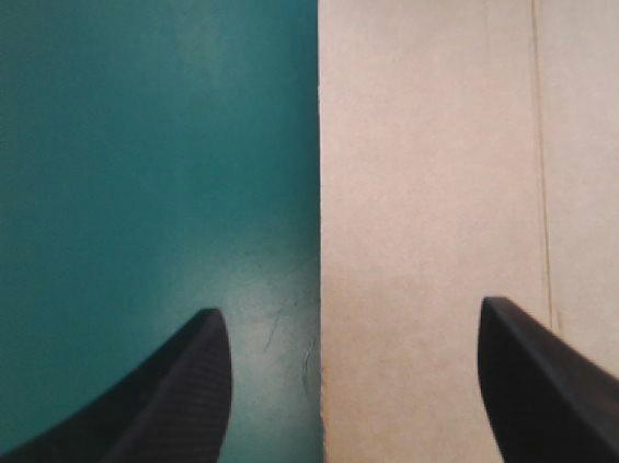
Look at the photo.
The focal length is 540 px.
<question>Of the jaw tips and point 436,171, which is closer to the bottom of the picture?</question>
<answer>the jaw tips</answer>
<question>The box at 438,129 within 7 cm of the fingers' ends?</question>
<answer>no</answer>
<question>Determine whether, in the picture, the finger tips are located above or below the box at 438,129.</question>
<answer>below</answer>
